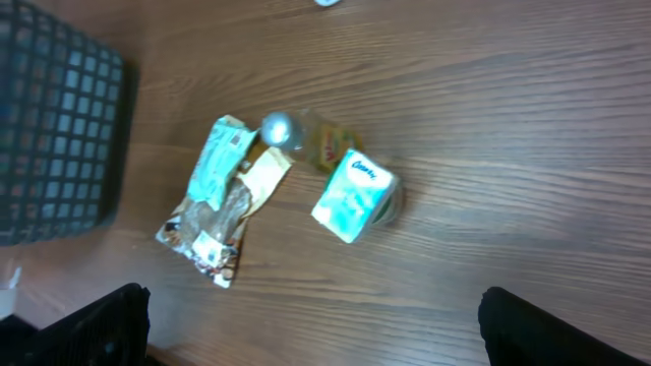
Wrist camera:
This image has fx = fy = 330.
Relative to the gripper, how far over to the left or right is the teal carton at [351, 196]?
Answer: Right: 2.5 cm.
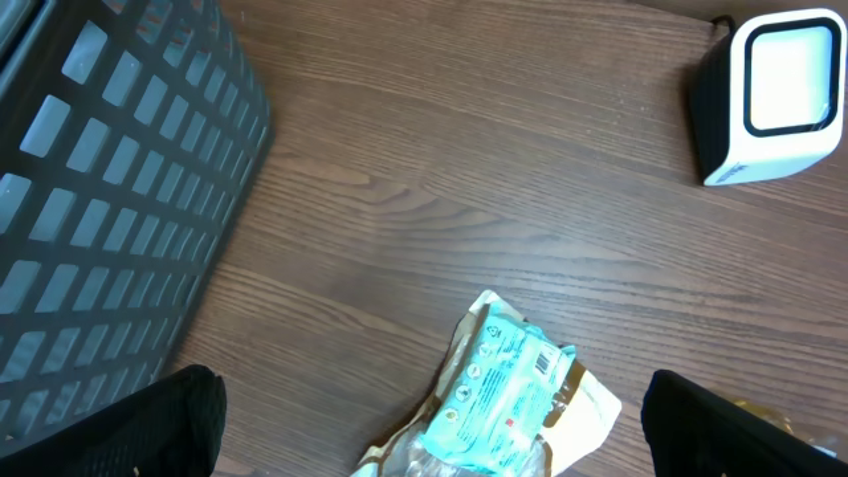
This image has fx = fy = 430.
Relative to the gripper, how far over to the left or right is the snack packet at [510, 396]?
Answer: Right: 6.7 cm.
